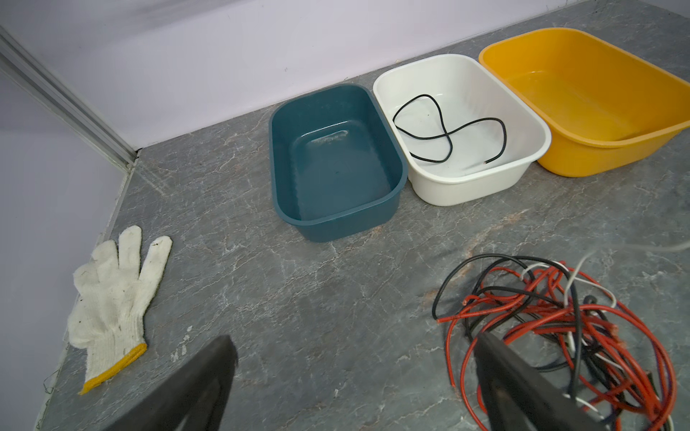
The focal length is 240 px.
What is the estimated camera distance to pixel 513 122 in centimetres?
32.0

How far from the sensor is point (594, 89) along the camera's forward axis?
0.36m

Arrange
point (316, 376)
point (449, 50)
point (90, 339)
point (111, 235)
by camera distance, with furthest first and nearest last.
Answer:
point (449, 50)
point (111, 235)
point (90, 339)
point (316, 376)

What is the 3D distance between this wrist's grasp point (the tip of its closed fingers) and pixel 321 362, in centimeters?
18.3

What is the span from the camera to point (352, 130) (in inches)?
16.88

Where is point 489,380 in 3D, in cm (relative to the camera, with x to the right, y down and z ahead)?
(4.9, 5.5, 8.5)

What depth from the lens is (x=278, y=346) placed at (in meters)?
0.26

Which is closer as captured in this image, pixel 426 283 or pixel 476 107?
pixel 426 283

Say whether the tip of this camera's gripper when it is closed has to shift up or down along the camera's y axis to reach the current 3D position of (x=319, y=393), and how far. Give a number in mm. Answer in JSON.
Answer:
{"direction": "down", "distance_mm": 113}

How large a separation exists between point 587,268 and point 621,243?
5.0 cm

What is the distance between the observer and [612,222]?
27.3cm

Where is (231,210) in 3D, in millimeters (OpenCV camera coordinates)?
(-186, -3, 383)

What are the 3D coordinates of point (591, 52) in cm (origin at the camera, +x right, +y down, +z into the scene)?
(35.8, -22.1, 35.9)

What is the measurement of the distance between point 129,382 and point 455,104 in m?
0.57

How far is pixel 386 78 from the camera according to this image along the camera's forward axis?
1.307 feet

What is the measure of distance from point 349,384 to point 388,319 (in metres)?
0.07

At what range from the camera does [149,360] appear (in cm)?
28.0

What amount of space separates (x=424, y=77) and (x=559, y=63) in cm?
22.0

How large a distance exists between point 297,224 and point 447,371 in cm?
19.9

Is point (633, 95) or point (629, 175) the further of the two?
point (633, 95)

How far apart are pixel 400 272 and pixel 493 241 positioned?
4.51 inches

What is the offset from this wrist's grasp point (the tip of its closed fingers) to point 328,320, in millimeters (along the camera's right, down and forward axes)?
(-22, 61, 175)

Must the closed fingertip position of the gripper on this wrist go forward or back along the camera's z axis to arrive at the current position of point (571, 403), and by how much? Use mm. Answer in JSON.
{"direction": "back", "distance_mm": 31}

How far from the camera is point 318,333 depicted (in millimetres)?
264

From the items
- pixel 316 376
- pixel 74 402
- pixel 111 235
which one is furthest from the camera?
pixel 111 235

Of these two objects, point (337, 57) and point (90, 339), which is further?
point (337, 57)

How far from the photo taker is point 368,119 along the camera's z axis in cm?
39.9
